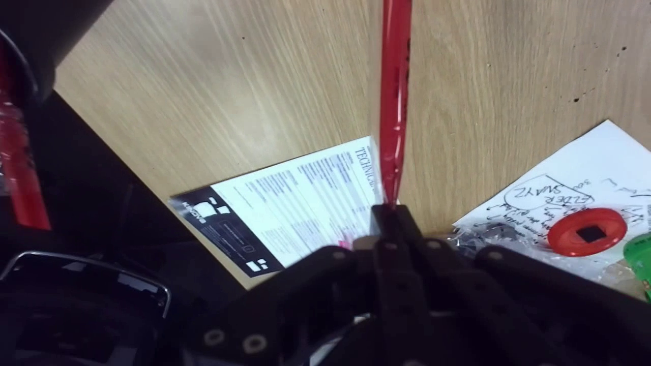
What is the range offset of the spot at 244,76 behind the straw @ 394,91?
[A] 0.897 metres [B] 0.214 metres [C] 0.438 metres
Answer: B
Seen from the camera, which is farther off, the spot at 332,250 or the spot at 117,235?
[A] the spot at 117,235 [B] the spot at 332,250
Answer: A
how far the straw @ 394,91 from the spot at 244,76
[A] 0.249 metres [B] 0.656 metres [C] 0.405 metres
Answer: A
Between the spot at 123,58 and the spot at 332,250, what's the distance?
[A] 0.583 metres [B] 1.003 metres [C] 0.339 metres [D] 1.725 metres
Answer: C
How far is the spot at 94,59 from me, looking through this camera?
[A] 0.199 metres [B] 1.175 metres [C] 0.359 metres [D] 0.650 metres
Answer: C
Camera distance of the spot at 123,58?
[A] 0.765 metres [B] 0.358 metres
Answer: B
